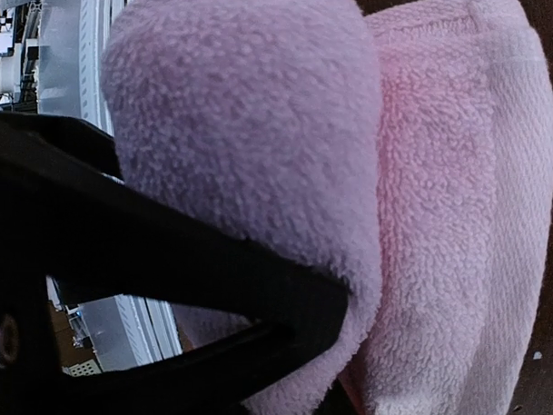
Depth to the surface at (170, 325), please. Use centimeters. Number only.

20.7

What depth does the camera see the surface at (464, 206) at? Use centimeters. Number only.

6.3

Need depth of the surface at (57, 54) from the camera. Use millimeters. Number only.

300

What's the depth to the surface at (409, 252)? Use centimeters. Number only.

7.0

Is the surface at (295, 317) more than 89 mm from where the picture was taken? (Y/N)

N

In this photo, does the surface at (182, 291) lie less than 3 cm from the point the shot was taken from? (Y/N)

N

